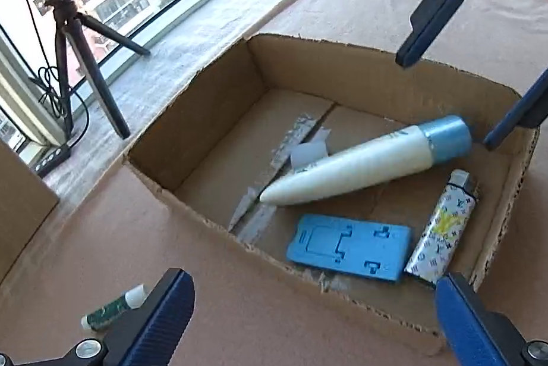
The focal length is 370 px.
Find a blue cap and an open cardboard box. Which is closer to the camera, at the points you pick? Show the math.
Blue cap: pixel (447, 138), depth ≈ 23.4 cm
Open cardboard box: pixel (205, 124), depth ≈ 31.4 cm
Compare the depths: 23.4 < 31.4
Closer: blue cap
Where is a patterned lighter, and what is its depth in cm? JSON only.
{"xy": [441, 237], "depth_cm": 21.0}
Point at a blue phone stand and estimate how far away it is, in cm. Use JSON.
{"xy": [349, 246], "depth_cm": 22.8}
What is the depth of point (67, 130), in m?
0.43
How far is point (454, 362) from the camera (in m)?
0.18
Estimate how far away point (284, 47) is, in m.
0.31
